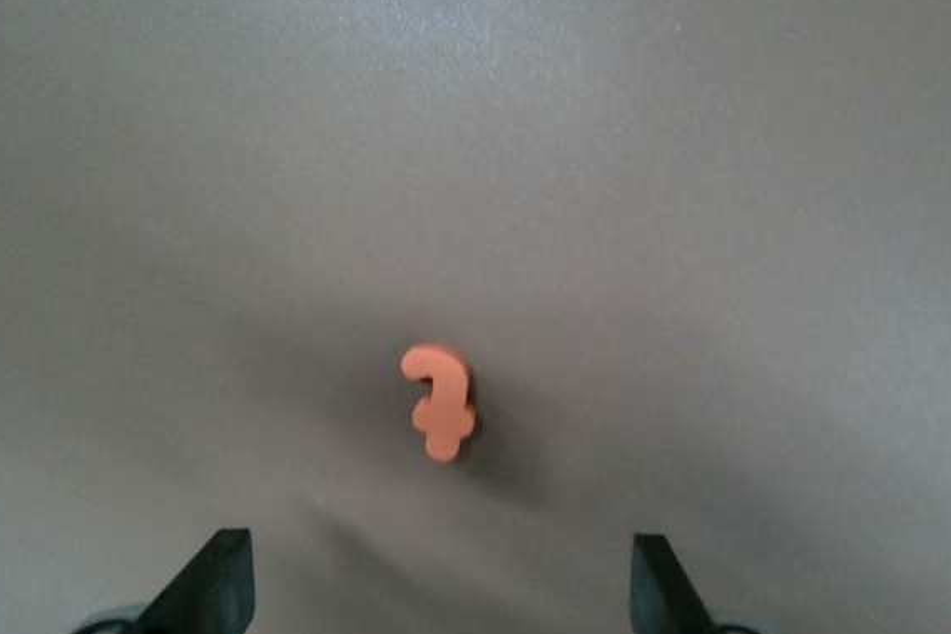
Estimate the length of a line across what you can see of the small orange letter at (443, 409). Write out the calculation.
Physical size ≈ 3.2 cm
Edge pixels: (430, 346), (454, 458)
Size in the image = √((454 − 430)² + (458 − 346)²) = 115 px
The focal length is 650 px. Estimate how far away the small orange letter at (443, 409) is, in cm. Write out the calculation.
Distance = focal length × physical size / size in the image = 650 × 3.2 / 115 = 18.1 cm
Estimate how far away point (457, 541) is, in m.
0.187
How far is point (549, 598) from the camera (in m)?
0.188
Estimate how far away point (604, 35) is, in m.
0.164
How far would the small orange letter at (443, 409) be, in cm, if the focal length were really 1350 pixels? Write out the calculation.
Distance = focal length × physical size / size in the image = 1350 × 3.2 / 115 = 37.6 cm
